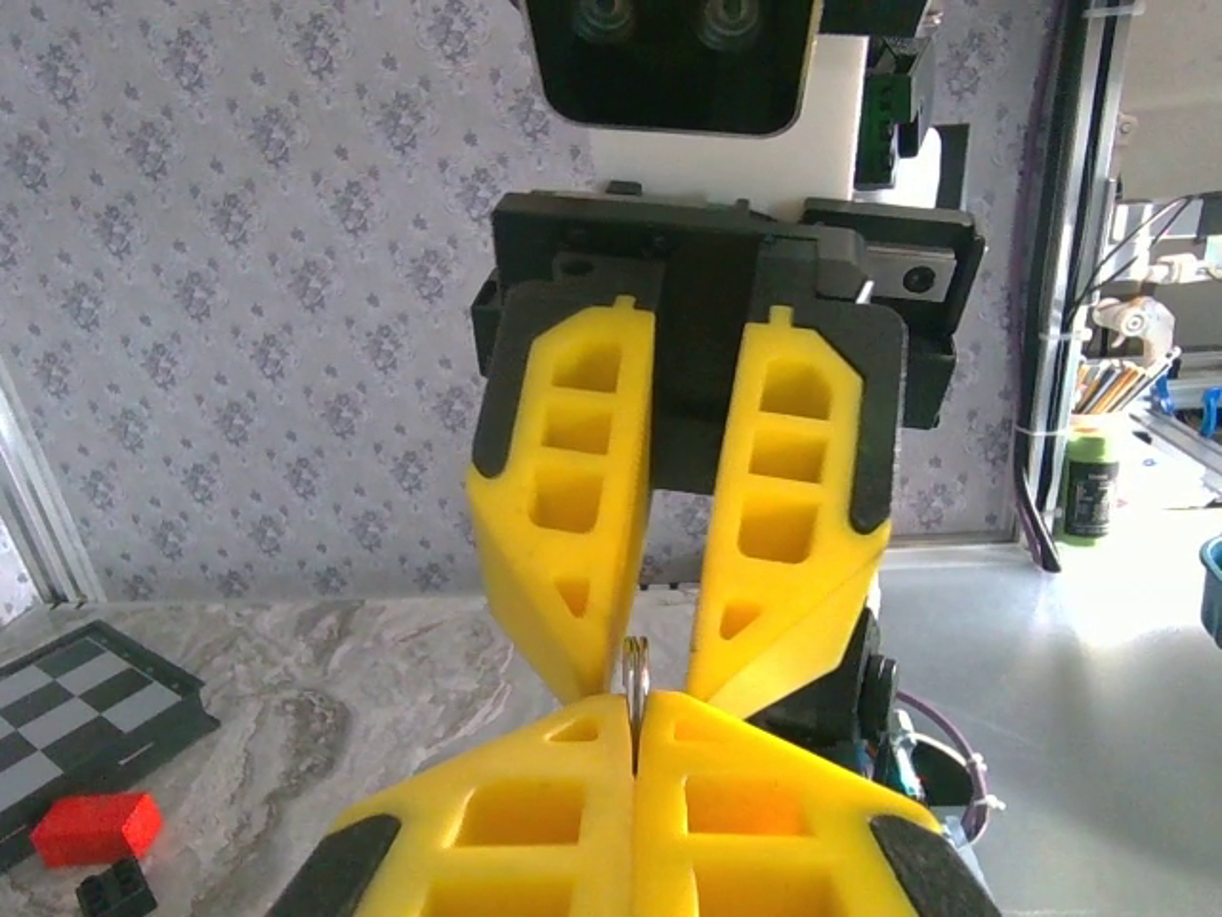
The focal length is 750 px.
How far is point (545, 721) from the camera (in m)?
0.082
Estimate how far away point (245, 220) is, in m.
0.680
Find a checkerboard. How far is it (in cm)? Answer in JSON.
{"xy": [96, 711], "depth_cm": 54.6}
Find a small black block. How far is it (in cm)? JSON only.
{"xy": [117, 883], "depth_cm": 43.4}
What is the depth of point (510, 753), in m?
0.075
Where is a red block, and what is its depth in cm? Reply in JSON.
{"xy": [86, 830], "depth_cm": 46.0}
